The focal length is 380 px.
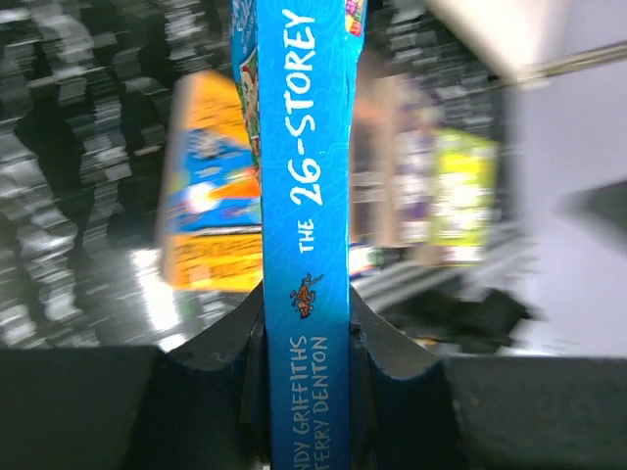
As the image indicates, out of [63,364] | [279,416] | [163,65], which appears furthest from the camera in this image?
[163,65]

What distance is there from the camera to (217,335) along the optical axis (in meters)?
0.09

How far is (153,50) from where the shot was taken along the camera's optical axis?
343 millimetres

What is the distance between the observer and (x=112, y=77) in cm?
32.7

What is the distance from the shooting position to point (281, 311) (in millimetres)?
94

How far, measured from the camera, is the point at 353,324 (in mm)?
97

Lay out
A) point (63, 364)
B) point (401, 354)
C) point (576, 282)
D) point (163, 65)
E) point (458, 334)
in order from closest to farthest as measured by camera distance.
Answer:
1. point (63, 364)
2. point (401, 354)
3. point (163, 65)
4. point (458, 334)
5. point (576, 282)

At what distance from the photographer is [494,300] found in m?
0.49

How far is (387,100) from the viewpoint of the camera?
437 millimetres

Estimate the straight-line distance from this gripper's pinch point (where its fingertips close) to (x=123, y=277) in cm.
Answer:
26.6

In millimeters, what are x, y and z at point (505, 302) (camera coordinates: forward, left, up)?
(486, -244, -81)

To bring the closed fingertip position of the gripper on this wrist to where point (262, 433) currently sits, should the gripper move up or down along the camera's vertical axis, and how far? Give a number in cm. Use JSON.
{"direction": "down", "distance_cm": 2.8}

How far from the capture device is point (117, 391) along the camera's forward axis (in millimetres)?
32

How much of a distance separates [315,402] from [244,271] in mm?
303

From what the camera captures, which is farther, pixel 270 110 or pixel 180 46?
pixel 180 46

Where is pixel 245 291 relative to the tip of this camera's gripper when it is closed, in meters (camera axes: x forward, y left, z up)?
(0.270, 0.074, -0.039)

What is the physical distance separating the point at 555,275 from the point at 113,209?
0.76 m

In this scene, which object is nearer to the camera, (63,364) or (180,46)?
(63,364)

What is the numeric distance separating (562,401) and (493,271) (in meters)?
0.71

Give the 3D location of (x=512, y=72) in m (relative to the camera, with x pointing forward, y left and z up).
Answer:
(0.557, -0.291, 0.244)

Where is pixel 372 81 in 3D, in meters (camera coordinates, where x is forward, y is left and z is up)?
(0.416, -0.063, 0.171)

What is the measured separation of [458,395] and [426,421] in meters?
0.01

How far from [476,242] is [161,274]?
0.47 m

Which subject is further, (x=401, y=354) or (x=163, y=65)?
(x=163, y=65)

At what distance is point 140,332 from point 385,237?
11.10 inches

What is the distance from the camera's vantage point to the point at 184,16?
1.160ft

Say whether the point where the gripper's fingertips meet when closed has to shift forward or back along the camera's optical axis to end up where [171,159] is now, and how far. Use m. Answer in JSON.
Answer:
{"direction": "forward", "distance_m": 0.212}
